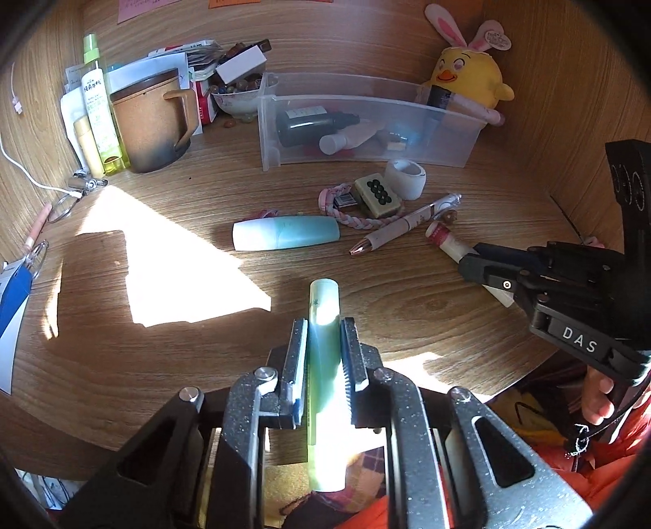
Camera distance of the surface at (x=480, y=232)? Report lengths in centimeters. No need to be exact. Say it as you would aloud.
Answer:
twenty centimetres
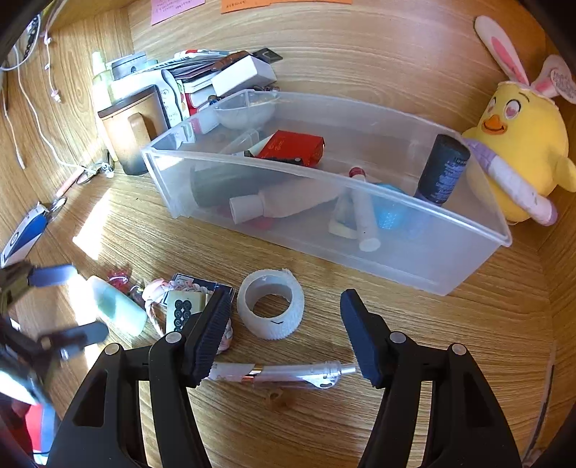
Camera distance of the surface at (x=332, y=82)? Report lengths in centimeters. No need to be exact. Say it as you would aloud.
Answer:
twenty-seven centimetres
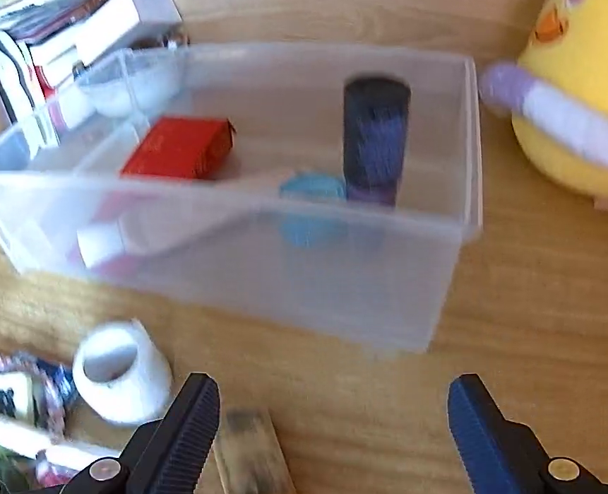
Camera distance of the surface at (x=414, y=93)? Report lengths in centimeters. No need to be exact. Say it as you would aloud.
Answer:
twenty-five centimetres
